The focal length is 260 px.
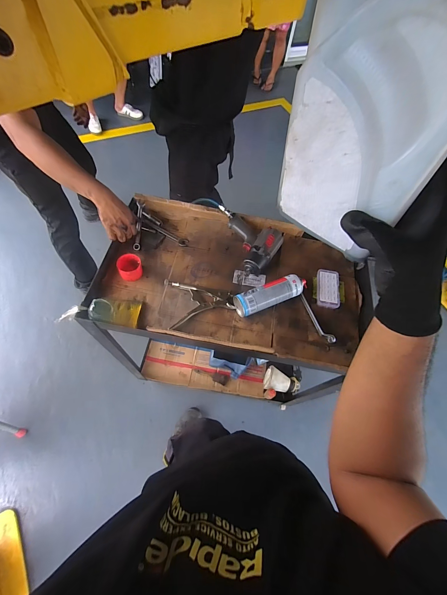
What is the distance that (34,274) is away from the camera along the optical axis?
171.4 centimetres

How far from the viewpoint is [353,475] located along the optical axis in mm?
318

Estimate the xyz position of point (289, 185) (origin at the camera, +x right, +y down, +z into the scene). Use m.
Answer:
(0.071, -0.119, 0.280)

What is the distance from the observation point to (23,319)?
1562 mm

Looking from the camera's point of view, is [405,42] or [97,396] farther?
[97,396]

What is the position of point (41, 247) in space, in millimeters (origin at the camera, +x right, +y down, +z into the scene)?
(-1262, -346, 1830)

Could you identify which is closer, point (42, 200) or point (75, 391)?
point (42, 200)

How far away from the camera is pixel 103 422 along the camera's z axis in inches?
53.34

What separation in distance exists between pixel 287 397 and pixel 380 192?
130.7 cm

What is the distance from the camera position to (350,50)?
176mm

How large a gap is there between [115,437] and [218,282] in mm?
1079

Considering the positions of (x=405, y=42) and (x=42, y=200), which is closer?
(x=405, y=42)

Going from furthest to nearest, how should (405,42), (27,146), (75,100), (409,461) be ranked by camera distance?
(27,146), (409,461), (75,100), (405,42)

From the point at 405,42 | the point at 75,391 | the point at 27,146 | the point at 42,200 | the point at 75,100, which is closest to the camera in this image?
the point at 405,42

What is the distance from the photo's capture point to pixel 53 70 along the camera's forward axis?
0.186 meters

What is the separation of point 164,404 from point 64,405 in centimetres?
51.6

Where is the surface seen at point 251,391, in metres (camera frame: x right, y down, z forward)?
(0.148, 0.493, 1.367)

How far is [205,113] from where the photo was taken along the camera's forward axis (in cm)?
93.9

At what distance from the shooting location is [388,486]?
28.4 centimetres

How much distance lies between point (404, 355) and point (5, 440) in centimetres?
175.0

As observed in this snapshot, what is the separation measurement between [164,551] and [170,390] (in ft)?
4.309

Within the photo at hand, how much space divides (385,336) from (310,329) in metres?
0.477

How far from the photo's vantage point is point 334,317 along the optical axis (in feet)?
2.552
